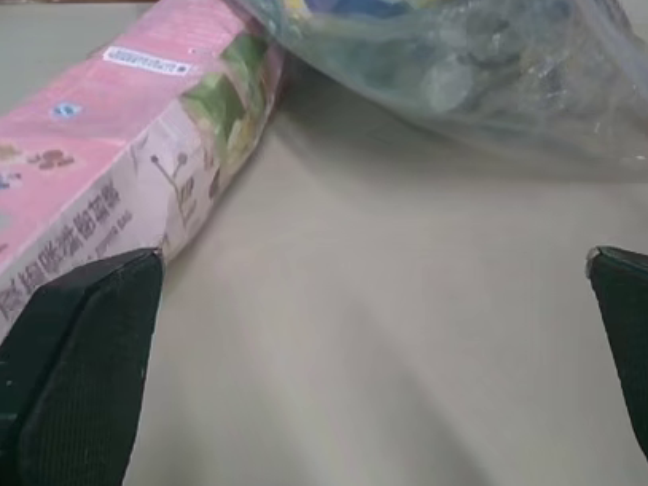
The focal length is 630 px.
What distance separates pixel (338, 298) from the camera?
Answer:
Approx. 8 inches.
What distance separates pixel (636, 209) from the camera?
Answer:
Approx. 11 inches.
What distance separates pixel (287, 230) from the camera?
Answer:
Approx. 9 inches.
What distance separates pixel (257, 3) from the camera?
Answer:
Approx. 10 inches.
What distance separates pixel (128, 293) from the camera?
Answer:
Approx. 3 inches.
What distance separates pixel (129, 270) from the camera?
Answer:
Approx. 3 inches.
